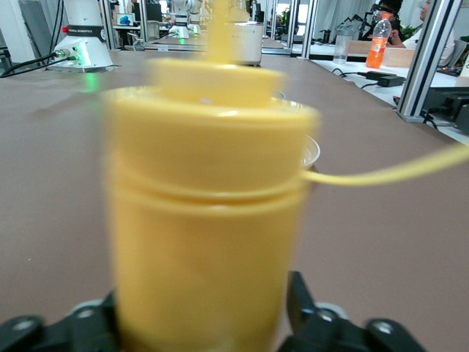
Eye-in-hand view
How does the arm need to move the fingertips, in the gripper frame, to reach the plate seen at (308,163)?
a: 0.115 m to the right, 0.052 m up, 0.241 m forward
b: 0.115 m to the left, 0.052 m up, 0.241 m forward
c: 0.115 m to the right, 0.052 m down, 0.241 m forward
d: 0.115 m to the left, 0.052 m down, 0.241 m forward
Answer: a
